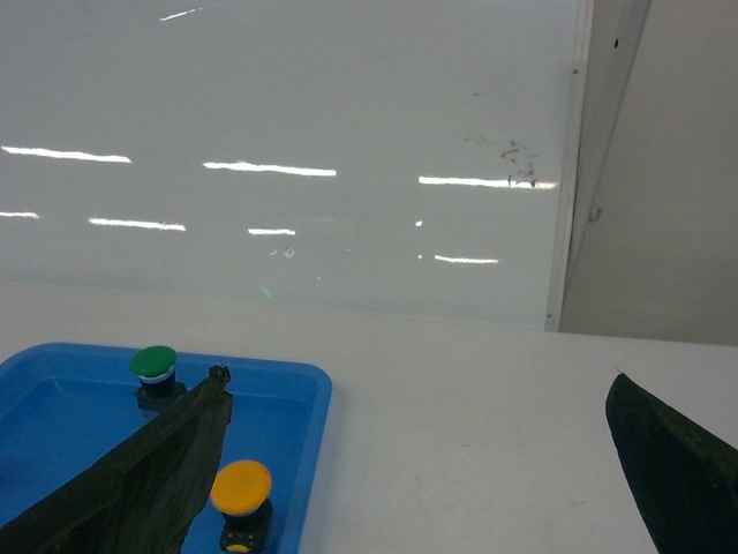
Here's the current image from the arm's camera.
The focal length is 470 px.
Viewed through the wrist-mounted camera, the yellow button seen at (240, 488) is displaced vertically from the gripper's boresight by 0.189 metres down.
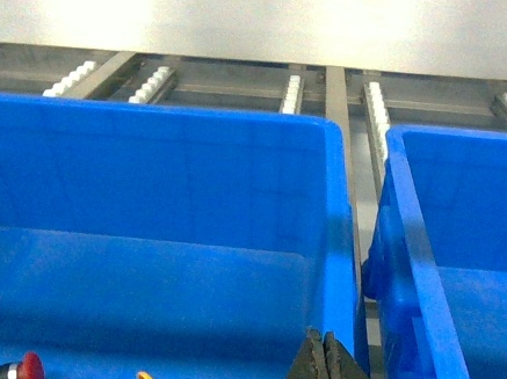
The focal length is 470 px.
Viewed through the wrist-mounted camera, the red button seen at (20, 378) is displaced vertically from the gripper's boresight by 0.188 metres down.
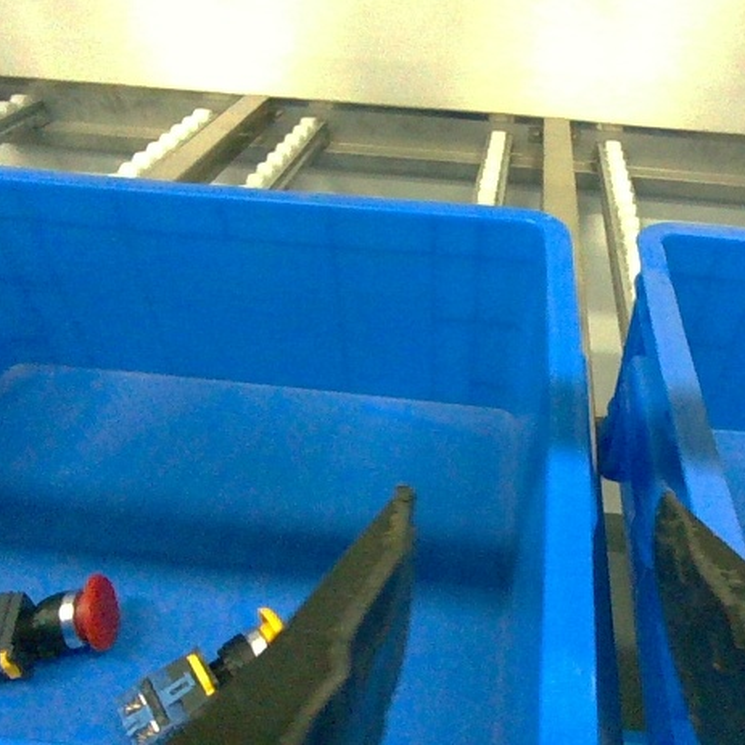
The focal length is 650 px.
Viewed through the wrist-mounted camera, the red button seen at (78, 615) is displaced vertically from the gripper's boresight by 0.192 metres down.
